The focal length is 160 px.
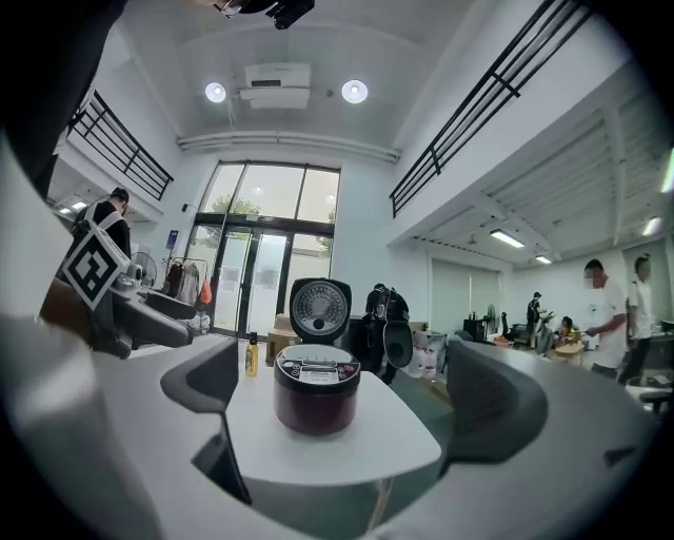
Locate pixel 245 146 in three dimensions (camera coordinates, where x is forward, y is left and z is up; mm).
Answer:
(3245, 2411, 3175)

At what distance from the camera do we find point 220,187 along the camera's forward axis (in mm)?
3368

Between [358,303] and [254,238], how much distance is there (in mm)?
2648

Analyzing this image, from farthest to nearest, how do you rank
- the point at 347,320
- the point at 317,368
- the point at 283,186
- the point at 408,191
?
the point at 283,186
the point at 408,191
the point at 347,320
the point at 317,368

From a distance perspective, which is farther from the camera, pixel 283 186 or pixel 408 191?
pixel 283 186

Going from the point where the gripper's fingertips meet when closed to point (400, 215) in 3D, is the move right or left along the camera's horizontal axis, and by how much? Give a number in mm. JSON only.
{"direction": "right", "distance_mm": 1209}

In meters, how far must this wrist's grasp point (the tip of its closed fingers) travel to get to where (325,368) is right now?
0.300

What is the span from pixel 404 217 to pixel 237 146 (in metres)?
4.556

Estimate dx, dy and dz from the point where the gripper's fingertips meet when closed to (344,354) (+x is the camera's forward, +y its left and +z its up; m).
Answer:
(0.419, -0.032, -0.260)

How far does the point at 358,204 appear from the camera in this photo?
349.7cm

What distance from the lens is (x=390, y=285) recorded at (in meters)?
3.243

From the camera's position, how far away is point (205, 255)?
3.037 m

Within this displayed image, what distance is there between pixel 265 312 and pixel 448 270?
14.537 ft

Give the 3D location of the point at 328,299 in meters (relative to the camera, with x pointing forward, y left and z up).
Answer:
(0.669, 0.041, -0.136)

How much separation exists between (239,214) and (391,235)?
3.450m

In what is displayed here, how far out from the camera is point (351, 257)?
326.4 cm

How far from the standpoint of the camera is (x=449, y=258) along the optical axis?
11.692 feet

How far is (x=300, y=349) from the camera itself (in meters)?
0.554

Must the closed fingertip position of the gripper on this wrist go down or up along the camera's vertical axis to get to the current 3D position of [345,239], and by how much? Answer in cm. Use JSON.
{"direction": "up", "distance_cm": 62.5}

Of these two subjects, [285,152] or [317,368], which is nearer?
[317,368]

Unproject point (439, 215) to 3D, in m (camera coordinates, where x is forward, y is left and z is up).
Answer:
(1.999, -1.457, 0.735)

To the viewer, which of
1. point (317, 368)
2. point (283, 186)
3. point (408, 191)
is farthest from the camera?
point (283, 186)

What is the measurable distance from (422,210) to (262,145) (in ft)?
13.526

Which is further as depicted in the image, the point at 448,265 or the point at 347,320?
the point at 448,265

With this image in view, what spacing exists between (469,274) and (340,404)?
5003mm

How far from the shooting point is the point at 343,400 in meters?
0.300

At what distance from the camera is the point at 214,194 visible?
3314 mm
